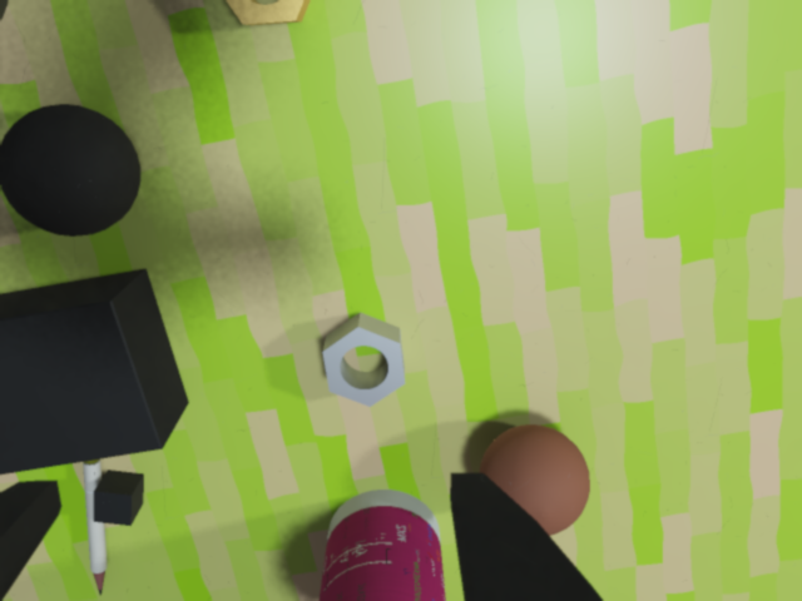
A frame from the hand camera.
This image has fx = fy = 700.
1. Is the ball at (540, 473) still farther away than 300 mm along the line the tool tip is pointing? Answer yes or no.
no
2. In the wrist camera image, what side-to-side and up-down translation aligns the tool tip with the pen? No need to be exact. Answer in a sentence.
Go 141 mm left and 172 mm down.
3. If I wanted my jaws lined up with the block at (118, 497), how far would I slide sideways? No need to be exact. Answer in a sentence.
My estimate is 120 mm left.
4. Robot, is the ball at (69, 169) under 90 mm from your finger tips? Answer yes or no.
no
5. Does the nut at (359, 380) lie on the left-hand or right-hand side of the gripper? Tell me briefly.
Confirmed: right.
